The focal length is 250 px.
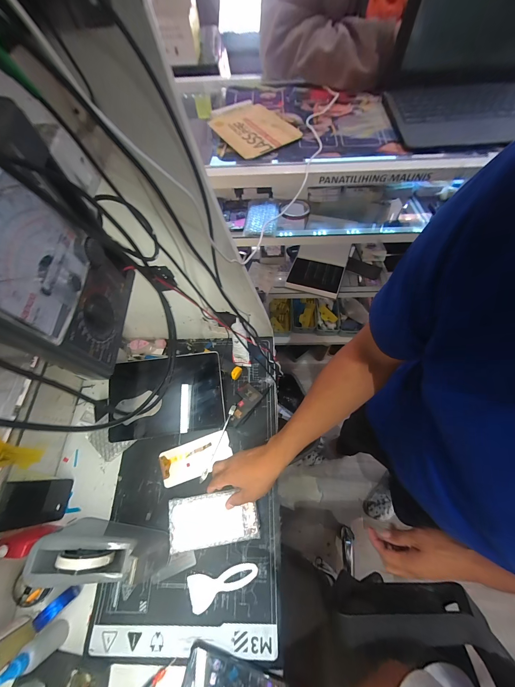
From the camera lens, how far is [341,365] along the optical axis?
0.394 metres

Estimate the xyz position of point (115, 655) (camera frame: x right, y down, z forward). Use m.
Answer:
(-0.236, 0.519, 0.424)

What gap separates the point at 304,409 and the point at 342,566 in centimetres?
102.1

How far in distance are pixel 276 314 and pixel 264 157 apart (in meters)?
0.721

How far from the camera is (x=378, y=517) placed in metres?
1.068

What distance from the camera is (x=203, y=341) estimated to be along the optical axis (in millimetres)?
665

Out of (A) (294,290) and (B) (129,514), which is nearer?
(B) (129,514)

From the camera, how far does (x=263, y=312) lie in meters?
0.556

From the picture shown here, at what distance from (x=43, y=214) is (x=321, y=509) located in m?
1.333

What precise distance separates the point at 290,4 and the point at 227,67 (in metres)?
0.323

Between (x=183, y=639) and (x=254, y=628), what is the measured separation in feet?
0.400

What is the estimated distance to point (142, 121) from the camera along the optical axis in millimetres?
239

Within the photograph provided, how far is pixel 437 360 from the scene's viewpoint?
0.235 meters

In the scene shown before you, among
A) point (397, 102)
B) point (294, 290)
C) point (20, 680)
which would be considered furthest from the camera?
point (294, 290)

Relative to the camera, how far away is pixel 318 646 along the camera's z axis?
547 mm

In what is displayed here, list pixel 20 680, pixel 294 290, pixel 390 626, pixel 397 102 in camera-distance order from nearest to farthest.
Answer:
pixel 20 680 < pixel 390 626 < pixel 397 102 < pixel 294 290

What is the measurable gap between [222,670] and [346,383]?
49.9cm

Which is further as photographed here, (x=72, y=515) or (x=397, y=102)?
(x=397, y=102)

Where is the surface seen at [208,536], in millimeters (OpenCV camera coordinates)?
(-91, 360, 474)

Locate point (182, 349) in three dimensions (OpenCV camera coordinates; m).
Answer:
(-0.193, 0.015, 0.655)

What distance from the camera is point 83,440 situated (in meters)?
0.574

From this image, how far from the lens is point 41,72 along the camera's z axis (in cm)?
21.0

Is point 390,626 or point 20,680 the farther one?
point 390,626
